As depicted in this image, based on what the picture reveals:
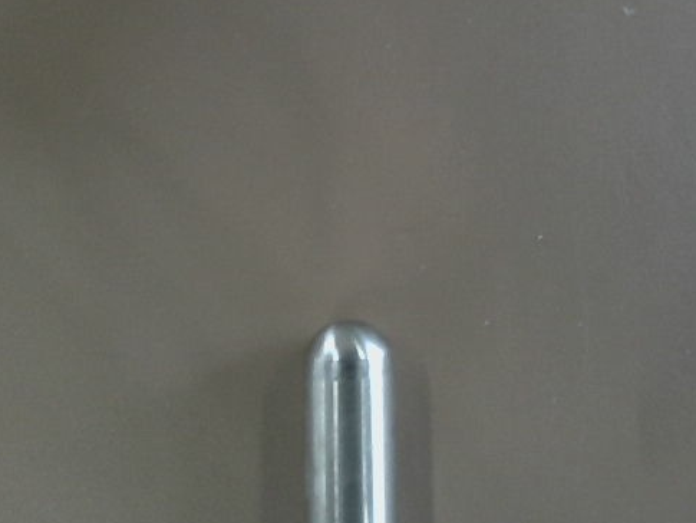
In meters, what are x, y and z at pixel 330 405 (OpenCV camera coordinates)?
(-0.005, 0.040, 0.187)

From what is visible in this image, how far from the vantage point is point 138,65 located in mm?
188

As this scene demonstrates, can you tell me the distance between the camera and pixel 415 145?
18.7 cm

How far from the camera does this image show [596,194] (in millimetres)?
186

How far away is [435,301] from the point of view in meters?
0.19

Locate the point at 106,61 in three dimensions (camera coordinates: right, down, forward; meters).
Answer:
(-0.067, -0.056, 0.188)

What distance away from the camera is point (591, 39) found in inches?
7.28

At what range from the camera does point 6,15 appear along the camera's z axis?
7.41 inches

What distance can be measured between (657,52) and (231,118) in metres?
0.12

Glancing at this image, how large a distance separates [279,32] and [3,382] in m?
0.12

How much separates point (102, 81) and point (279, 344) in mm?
88

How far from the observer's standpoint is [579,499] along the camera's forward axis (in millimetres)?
189

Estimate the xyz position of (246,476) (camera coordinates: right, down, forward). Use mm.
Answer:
(-29, 60, 191)

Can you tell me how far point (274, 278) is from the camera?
0.621ft

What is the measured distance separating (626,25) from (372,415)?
0.13 meters

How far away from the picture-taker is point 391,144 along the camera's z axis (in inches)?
7.37

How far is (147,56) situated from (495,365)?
13.1 cm
